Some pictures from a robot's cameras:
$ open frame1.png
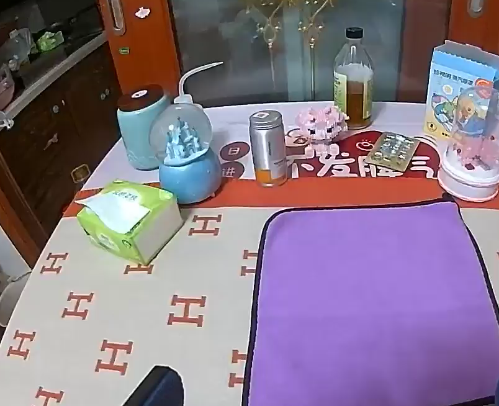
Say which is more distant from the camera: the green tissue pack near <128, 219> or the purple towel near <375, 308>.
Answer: the green tissue pack
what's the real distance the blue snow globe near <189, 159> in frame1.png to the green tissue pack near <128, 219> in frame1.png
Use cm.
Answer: 13.1 cm
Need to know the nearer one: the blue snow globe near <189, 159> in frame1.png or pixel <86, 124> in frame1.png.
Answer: the blue snow globe near <189, 159> in frame1.png
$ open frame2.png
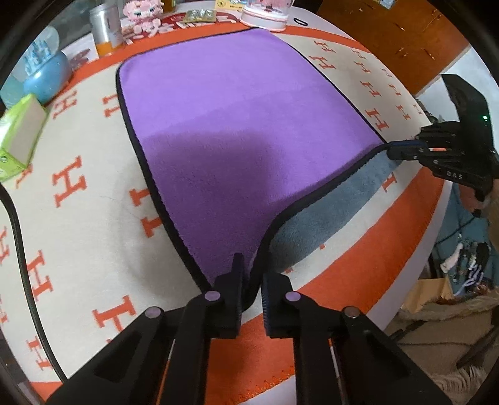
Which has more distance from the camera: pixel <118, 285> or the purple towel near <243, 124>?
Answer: the purple towel near <243, 124>
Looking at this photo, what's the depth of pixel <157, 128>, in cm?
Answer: 15.6 cm
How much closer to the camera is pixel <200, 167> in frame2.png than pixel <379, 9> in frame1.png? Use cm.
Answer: 56.6 cm
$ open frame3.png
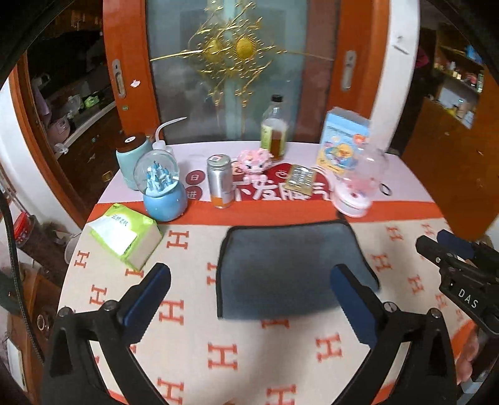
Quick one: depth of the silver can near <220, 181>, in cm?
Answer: 37.9 cm
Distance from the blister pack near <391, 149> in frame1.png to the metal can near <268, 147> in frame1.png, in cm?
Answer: 23.0 cm
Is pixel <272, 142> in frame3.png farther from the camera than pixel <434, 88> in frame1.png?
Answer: nope
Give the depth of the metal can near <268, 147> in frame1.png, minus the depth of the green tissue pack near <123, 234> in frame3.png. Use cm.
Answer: 27.1 cm
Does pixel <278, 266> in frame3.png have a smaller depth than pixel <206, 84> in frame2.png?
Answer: nope
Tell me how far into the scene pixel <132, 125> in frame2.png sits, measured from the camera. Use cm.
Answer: 15.2 cm
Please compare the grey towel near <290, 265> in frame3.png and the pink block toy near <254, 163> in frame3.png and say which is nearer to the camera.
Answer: the grey towel
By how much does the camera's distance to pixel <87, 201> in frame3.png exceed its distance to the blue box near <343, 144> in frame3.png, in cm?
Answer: 54.8 cm
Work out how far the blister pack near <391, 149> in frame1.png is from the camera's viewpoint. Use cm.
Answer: 63.9 cm
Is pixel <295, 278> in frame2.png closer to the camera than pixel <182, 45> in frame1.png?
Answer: yep
